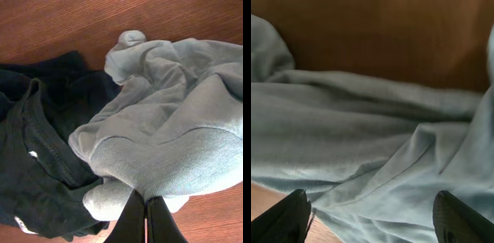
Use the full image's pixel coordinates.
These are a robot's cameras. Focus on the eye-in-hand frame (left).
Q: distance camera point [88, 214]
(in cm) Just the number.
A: 27.3
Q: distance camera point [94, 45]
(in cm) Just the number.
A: 32.9
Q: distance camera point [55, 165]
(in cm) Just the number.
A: 27.6
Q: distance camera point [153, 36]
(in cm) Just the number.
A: 30.0
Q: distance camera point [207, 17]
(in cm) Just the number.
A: 27.3
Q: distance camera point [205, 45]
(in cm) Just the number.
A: 26.6
